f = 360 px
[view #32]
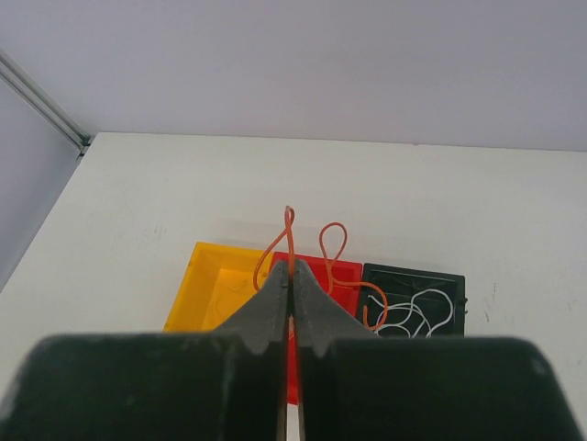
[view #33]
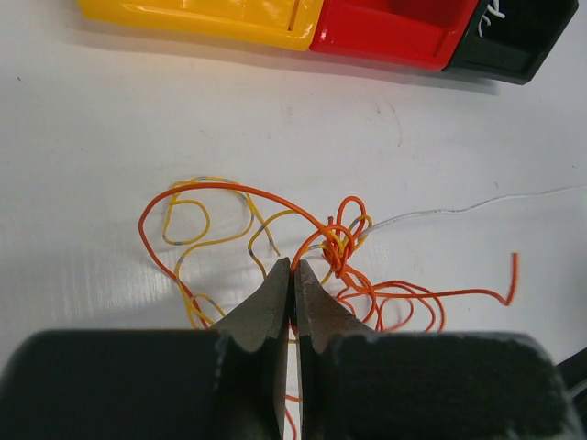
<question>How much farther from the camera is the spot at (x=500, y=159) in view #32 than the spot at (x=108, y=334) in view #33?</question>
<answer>0.543 m</answer>
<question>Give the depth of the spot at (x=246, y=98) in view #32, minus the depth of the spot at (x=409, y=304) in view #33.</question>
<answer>0.383 m</answer>
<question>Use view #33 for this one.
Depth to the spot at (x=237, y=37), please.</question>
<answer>0.191 m</answer>
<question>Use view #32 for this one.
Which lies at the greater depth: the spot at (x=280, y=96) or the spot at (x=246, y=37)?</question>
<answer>the spot at (x=280, y=96)</answer>
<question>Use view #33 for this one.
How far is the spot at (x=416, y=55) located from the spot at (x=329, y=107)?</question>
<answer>0.073 m</answer>
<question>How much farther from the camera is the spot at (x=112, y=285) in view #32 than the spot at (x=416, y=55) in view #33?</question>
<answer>0.360 m</answer>
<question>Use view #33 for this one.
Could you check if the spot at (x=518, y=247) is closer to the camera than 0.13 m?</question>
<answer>no</answer>
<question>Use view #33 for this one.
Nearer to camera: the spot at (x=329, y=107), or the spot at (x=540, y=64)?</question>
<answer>the spot at (x=329, y=107)</answer>
